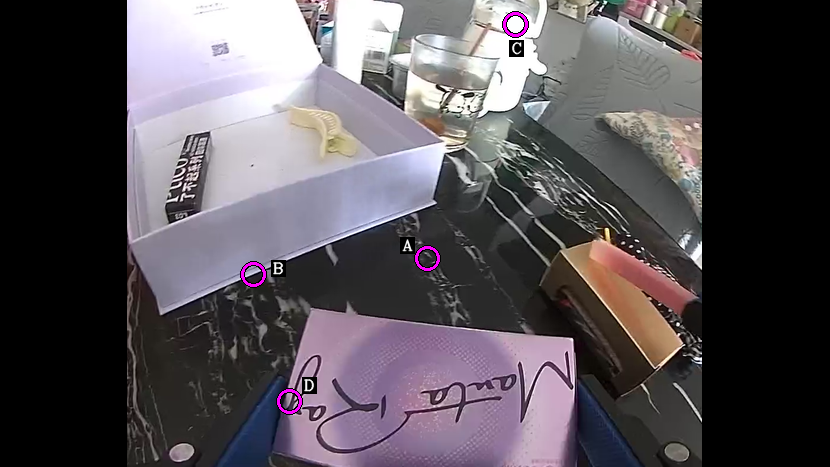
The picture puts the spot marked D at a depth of 4 inches.
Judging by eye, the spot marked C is 16 inches from the camera.
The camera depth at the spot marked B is 9 inches.
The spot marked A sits 10 inches from the camera.
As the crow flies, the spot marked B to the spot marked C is 16 inches.
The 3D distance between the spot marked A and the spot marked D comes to 7 inches.
